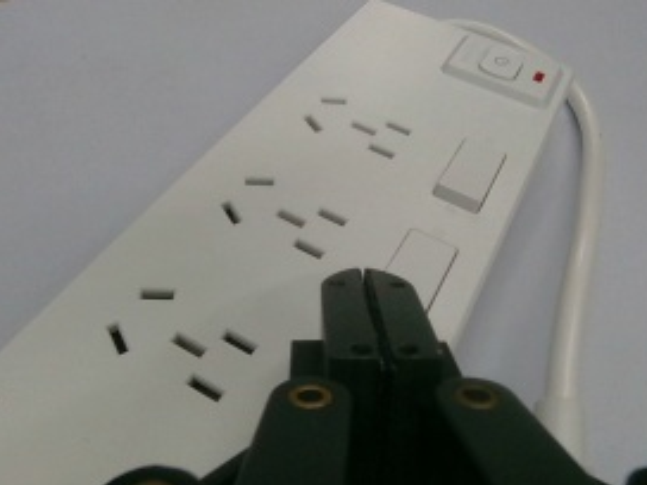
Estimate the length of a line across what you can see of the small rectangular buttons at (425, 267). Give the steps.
Actual span: about 1.3 cm
Edge pixels: (399, 250), (443, 279)
Span in pixels = sqrt((443 - 399)^2 + (279 - 250)^2) = 53 px
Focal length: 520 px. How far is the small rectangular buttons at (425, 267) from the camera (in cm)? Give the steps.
Distance from the camera = focal length * actual span / span in pixels = 520 * 1.3 / 53 = 12.8 cm
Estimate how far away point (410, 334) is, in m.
0.083
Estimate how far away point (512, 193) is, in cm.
14.9
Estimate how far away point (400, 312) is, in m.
0.089
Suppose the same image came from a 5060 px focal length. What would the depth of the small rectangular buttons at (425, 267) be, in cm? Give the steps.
Distance from the camera = focal length * actual span / span in pixels = 5060 * 1.3 / 53 = 124.1 cm
